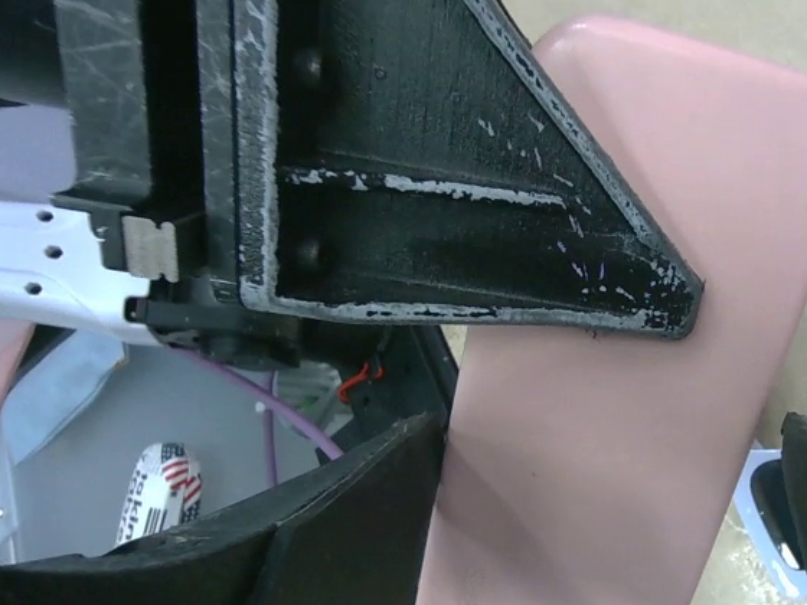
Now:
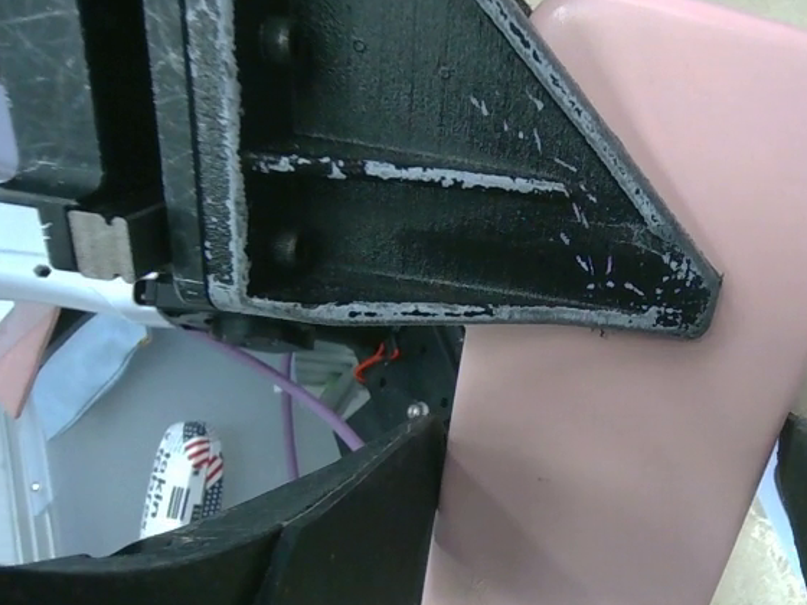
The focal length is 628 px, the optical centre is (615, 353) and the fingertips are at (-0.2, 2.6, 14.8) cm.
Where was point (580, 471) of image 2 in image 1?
[573, 468]
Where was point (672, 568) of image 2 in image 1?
[657, 559]
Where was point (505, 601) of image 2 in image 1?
[499, 595]
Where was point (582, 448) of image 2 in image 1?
[576, 446]
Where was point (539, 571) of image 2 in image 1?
[534, 564]
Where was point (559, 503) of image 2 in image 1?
[552, 498]
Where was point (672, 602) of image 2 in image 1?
[662, 593]
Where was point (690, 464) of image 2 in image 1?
[674, 460]
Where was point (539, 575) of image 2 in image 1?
[534, 568]
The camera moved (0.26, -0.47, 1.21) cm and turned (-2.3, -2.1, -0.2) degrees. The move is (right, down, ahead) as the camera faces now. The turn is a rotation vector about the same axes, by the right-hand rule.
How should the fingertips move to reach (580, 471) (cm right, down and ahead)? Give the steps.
In image 1: (573, 468)
Lens distortion: small
With the camera's turn undone = (573, 468) rotated by (2.3, 2.1, 0.2) degrees = (596, 442)
Parallax in y = 442 - 471 = -29 px
Pixels from centre = 442 - 353 = 89 px
Depth = (focal length * move down - pixels from centre * move ahead) / parallax = (628 * (-0.47) - 89 * 1.21) / (-29) = (-295.16 - 107.69) / (-29) = -402.85 / (-29) = 13.9 cm
Right of the camera = (x - centre x) * depth / focal length = (580 - 615) * 13.9 / 628 = -0.8 cm
Down from the camera = (y - centre y) * depth / focal length = (471 - 353) * 13.9 / 628 = 2.6 cm
From the fingertips = (right, down, depth) - fingertips = (-0.8, 2.6, 13.9) - (-0.2, 2.6, 14.8) = (-0.6, 0.0, -0.9) cm
Between the fingers? yes
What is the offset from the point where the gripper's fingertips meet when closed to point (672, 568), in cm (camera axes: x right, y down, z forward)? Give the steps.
In image 1: (657, 559)
Lens distortion: small
With the camera's turn undone = (657, 559) rotated by (2.3, 2.1, 0.2) degrees = (679, 532)
Parallax in y = 532 - 568 = -36 px
Pixels from centre = 532 - 353 = 179 px
Depth = (focal length * move down - pixels from centre * move ahead) / parallax = (628 * (-0.47) - 179 * 1.21) / (-36) = (-295.16 - 216.59) / (-36) = -511.75 / (-36) = 14.2 cm
Right of the camera = (x - centre x) * depth / focal length = (672 - 615) * 14.2 / 628 = 1.3 cm
Down from the camera = (y - centre y) * depth / focal length = (568 - 353) * 14.2 / 628 = 4.9 cm
From the fingertips = (right, down, depth) - fingertips = (1.3, 4.9, 14.2) - (-0.2, 2.6, 14.8) = (1.5, 2.3, -0.6) cm
Between the fingers? maybe
